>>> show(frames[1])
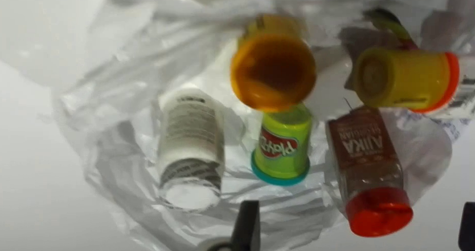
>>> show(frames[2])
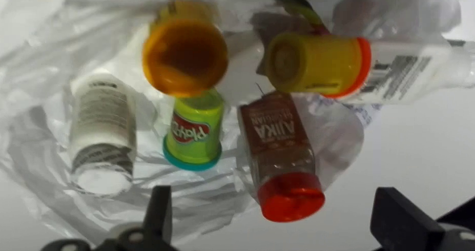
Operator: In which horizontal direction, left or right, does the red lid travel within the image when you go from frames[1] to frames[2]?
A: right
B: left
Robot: B
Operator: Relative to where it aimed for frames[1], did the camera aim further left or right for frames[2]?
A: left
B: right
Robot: B
